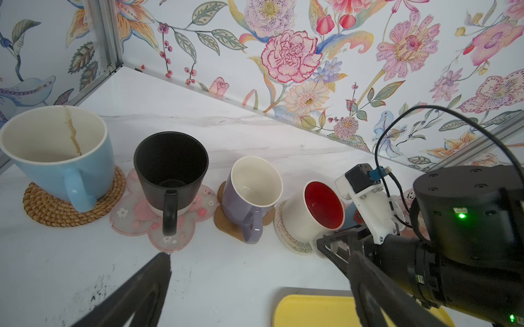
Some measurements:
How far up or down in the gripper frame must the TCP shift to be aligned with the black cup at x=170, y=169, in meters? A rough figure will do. 0.06 down
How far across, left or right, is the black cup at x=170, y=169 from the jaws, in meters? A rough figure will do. 0.14 to the left
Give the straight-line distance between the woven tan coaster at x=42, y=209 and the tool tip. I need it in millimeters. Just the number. 316
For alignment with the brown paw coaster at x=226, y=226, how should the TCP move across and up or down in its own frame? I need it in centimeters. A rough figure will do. 5 to the left; 15 down
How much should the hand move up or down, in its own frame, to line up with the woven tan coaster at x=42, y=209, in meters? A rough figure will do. 0.07 down
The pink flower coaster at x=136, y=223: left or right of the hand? left
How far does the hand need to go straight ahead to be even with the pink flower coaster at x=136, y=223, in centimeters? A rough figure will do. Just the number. 14
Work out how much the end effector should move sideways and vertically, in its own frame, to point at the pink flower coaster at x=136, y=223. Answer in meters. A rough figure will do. 0.18 to the left; 0.11 down
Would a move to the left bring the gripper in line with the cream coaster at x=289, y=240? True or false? false
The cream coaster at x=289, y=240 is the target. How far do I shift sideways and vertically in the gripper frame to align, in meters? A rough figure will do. 0.06 to the right; 0.19 down
